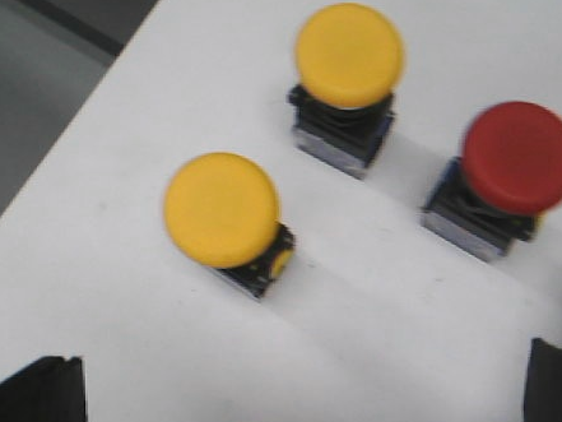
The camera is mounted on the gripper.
If the red button located at (520,149) and the yellow button located at (349,58) swapped places, would the red button located at (520,149) end up farther left in the picture? -> yes
Pushing the red button located at (520,149) away from the yellow button located at (349,58): left or right, camera view? -> right
